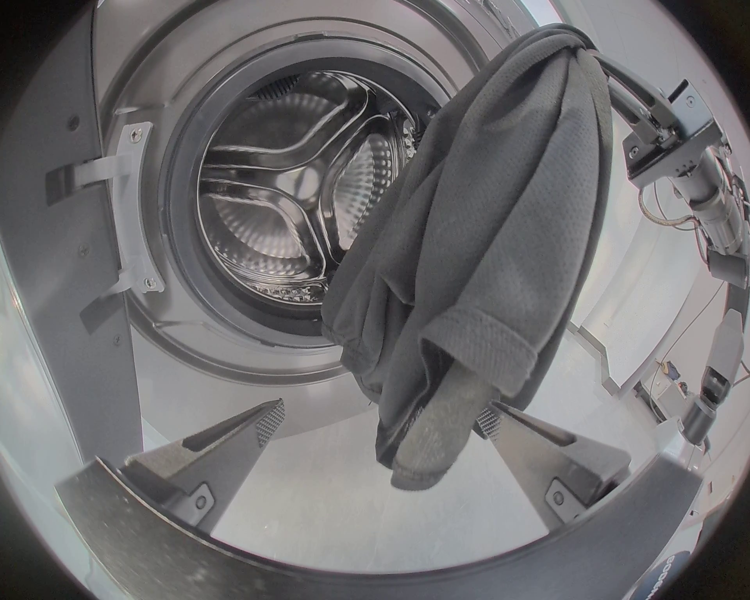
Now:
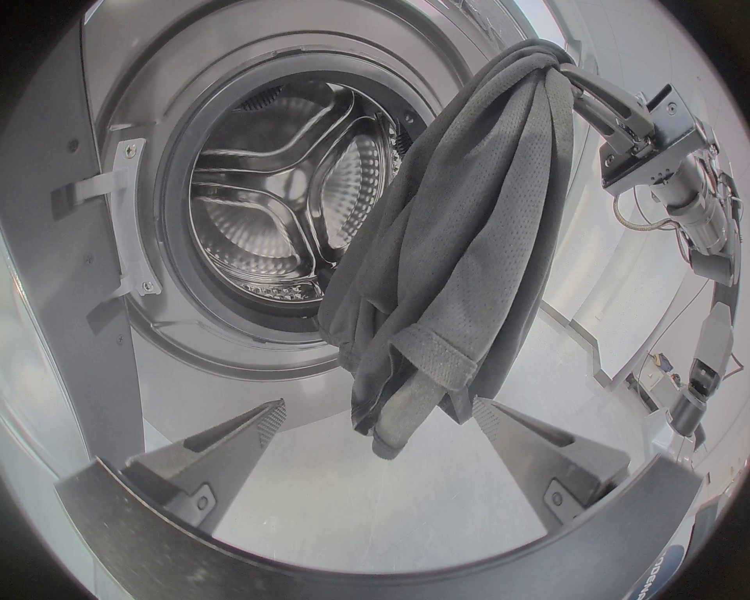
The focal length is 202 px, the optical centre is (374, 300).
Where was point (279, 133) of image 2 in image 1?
[291, 131]
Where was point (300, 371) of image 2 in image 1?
[308, 376]
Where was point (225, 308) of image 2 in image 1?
[232, 308]
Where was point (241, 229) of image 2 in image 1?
[250, 228]
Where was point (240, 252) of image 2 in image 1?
[248, 251]
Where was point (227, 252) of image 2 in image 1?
[236, 251]
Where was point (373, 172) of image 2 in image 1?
[385, 172]
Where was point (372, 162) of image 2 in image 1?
[384, 162]
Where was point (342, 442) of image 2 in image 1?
[349, 449]
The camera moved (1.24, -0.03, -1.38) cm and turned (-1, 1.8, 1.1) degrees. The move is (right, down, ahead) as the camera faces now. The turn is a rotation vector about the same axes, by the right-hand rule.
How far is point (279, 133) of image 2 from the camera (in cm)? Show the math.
In image 1: (291, 131)
Lens distortion: too large to triangulate
Estimated depth ≈ 30.9 cm
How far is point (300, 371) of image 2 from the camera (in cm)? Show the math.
In image 1: (308, 376)
Lens distortion: small
Without the rotation = (308, 376) rotated by (1, -1.8, -1.1) degrees = (303, 374)
Shift in x = 303 − 300 = 3 px, too small to triangulate
Estimated depth ≈ 28.8 cm
